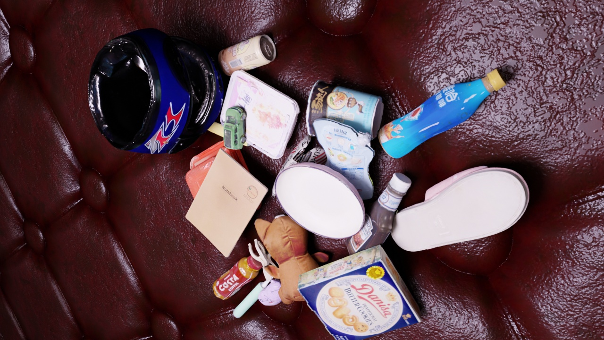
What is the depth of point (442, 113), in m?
0.694
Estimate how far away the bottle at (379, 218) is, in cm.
83.1
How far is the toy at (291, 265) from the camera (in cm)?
94.8
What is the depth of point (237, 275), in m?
1.052
